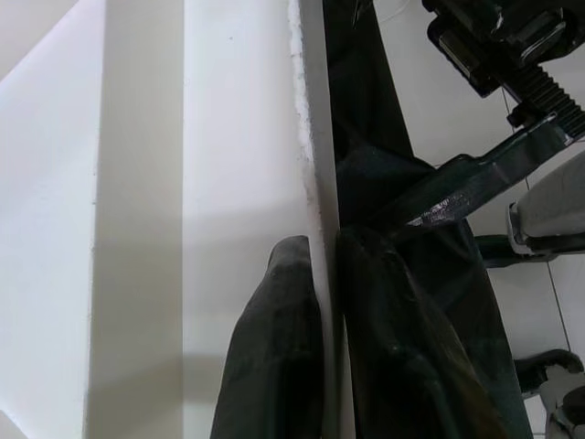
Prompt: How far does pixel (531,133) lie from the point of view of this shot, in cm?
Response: It's about 12.1 centimeters away.

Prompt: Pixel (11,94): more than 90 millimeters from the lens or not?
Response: Yep

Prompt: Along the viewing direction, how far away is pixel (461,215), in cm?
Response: Roughly 12.4 centimeters.

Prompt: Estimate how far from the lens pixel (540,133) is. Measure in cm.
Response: The depth is 12.0 centimeters.

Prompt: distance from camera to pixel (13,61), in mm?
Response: That's 208 millimeters.

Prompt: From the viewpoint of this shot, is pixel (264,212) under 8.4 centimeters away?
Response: Nope

